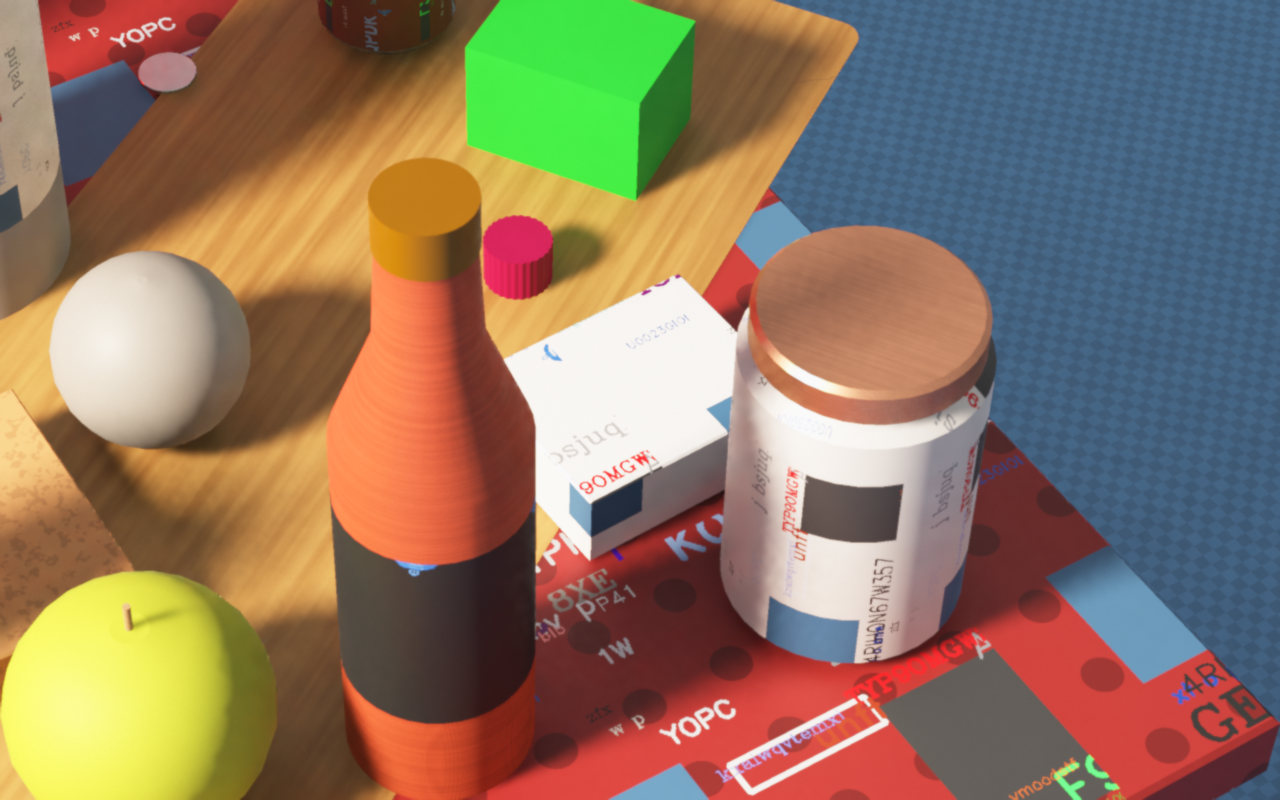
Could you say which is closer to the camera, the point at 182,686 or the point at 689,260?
the point at 182,686

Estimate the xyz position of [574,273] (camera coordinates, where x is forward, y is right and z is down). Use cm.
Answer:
(115.7, -2.4, -4.6)

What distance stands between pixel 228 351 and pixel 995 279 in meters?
1.214

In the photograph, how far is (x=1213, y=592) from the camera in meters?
2.029

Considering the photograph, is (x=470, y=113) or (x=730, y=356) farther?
(x=470, y=113)

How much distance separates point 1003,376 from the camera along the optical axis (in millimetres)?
2151

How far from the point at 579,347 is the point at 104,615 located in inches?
8.42

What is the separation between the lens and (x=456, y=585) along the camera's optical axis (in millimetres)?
922

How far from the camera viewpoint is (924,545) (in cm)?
99.9

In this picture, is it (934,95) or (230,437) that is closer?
(230,437)

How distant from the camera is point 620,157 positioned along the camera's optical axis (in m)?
1.171

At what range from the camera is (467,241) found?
84.8 centimetres

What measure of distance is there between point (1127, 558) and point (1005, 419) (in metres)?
0.137

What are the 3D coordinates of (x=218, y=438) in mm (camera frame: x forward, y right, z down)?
(1098, -144, 13)

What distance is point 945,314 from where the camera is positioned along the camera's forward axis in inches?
38.10

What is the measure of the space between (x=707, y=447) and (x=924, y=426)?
0.403 feet

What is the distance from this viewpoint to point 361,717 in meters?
0.984
